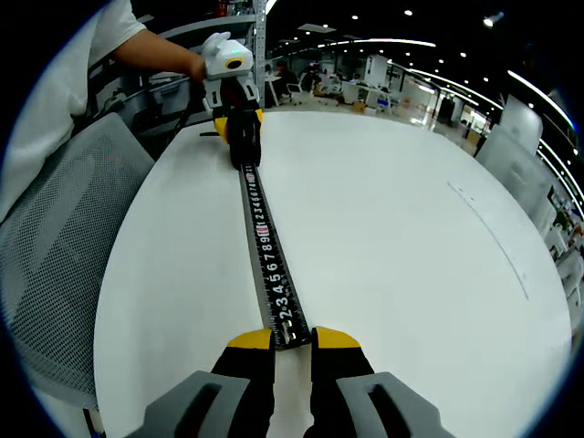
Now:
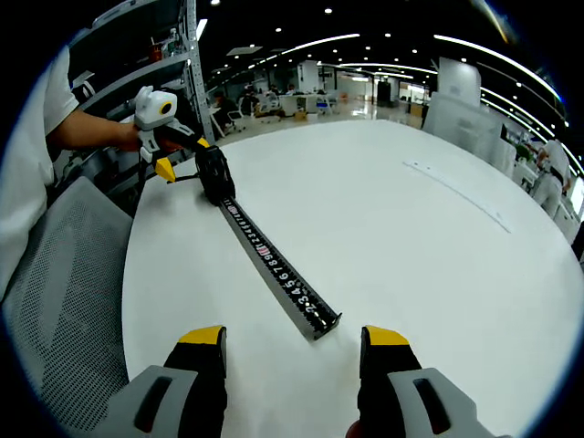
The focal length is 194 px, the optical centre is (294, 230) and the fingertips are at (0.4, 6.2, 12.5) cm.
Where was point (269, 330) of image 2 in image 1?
[235, 322]
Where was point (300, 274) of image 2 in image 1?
[290, 270]
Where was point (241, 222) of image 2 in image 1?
[253, 192]
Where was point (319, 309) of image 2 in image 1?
[294, 319]
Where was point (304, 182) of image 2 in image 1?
[337, 170]
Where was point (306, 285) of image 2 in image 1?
[291, 285]
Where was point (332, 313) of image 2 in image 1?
[306, 329]
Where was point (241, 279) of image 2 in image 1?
[228, 255]
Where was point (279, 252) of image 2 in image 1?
[278, 238]
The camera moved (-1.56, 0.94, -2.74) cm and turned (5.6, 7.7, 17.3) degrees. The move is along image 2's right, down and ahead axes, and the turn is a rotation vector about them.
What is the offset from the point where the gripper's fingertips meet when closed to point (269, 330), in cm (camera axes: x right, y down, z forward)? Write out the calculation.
Same point in image 1: (235, 322)
Lens distortion: large, but it mostly cancels out here
With the camera's turn undone = (235, 322) rotated by (-5.6, -7.7, -17.3) degrees = (238, 370)
Parallax in y = 370 - 330 = 40 px
Pixels from centre = 370 - 230 = 140 px
Depth = (focal length × move down - pixels from centre × move ahead) / parallax = (194 × 0.94 - 140 × (-2.74)) / 40 = (182.36 - (-383.6)) / 40 = 565.96 / 40 = 14.1 cm
Right of the camera ≈ -2.1 cm
Down from the camera ≈ 8.1 cm
Offset = (right, down, depth) - fingertips = (-2.1, 8.1, 14.1) - (0.4, 6.2, 12.5) = (-2.5, 1.9, 1.6) cm
Between the fingers? no
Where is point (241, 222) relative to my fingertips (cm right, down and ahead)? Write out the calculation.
Same point in image 1: (253, 192)
Lens distortion: small
With the camera's turn undone = (253, 192) rotated by (-5.6, -7.7, -17.3) degrees = (219, 228)
Parallax in x = 219 - 241 = -22 px
Pixels from centre = 219 - 294 = -75 px
Depth = (focal length × move right - pixels from centre × move ahead) / parallax = (194 × (-1.56) - (-75) × (-2.74)) / (-22) = (-302.64 - 205.5) / (-22) = -508.14 / (-22) = 23.1 cm
Right of the camera ≈ -6.6 cm
Down from the camera ≈ -1.0 cm
Offset = (right, down, depth) - fingertips = (-6.6, -1.0, 23.1) - (0.4, 6.2, 12.5) = (-7.0, -7.2, 10.6) cm
Between the fingers? no
